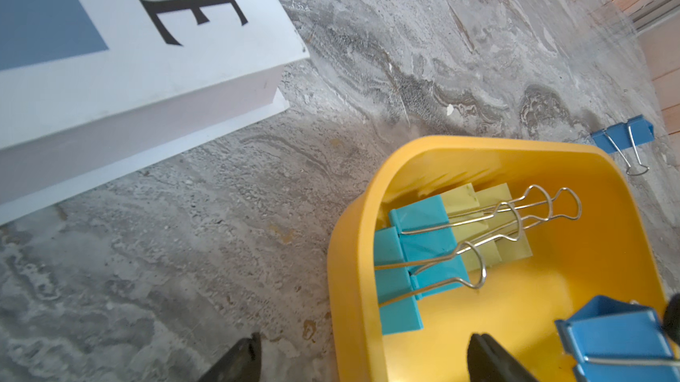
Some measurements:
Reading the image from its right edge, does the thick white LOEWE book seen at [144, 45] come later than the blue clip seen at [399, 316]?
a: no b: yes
b
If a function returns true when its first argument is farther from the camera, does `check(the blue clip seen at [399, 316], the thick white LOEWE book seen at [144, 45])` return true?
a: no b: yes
b
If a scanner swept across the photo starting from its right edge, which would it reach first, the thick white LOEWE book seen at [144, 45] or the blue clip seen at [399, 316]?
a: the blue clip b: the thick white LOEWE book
a
